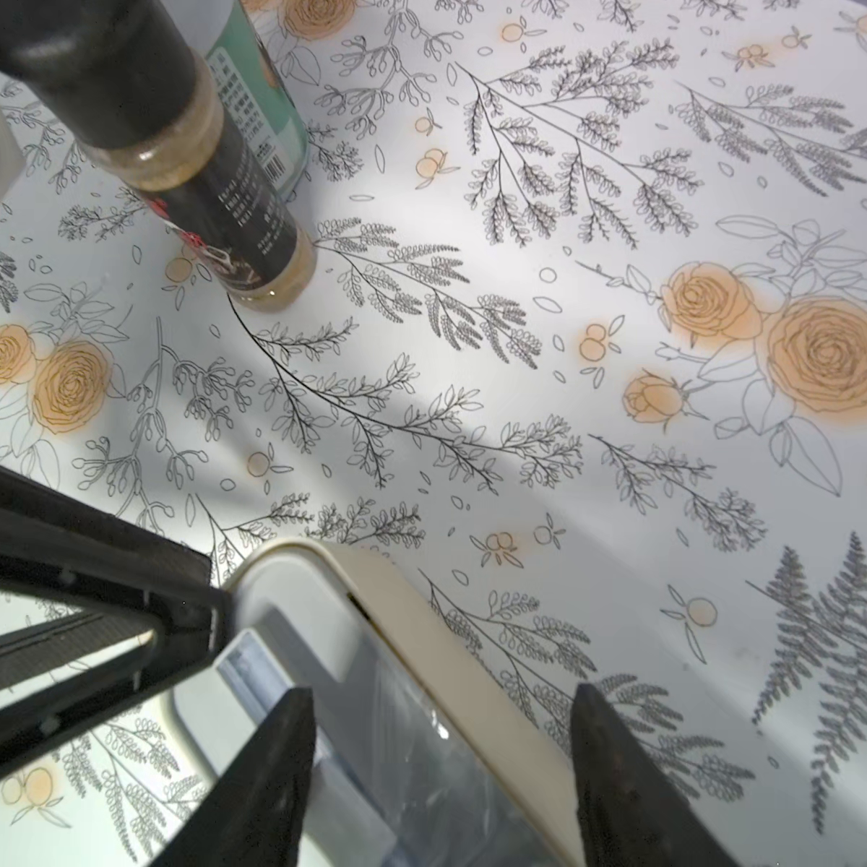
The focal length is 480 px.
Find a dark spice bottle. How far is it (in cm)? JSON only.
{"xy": [102, 58], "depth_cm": 11.2}
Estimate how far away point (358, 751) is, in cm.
10.0
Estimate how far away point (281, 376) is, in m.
0.192
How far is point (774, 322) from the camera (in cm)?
16.5
